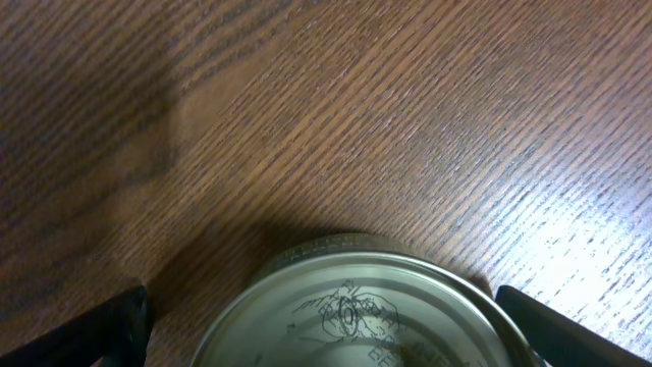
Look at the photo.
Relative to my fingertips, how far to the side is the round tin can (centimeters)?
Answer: 0.5 centimeters right
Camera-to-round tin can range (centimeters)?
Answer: 6.7 centimeters
